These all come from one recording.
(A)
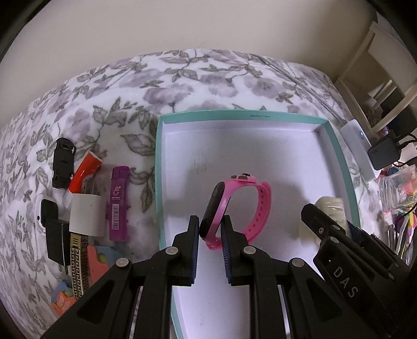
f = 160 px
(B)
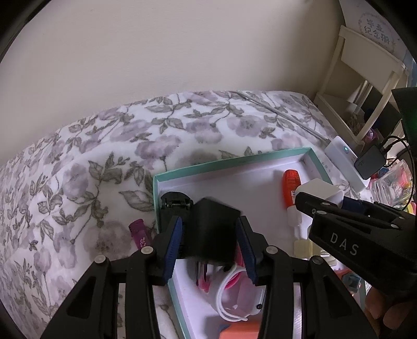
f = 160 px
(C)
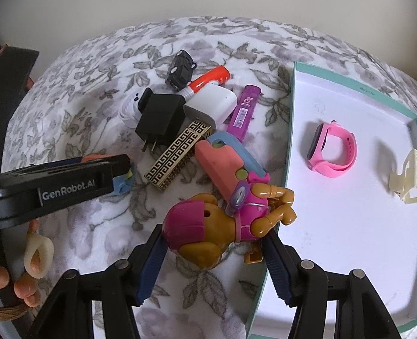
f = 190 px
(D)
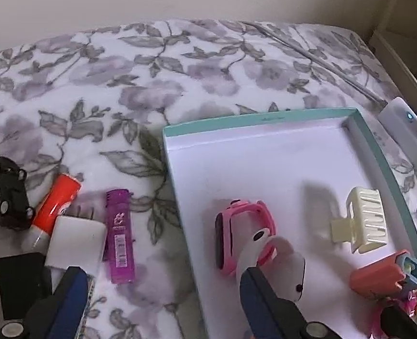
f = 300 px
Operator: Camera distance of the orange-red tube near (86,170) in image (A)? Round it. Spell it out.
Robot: Fourteen centimetres
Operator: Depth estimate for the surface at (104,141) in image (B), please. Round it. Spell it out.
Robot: Twenty-four centimetres
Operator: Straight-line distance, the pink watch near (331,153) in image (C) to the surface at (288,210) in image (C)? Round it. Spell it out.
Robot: Eleven centimetres
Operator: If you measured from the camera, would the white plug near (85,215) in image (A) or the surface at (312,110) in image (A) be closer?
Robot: The white plug near (85,215) in image (A)
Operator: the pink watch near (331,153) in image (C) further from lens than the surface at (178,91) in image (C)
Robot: No
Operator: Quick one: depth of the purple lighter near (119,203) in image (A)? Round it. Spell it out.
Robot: Fourteen centimetres
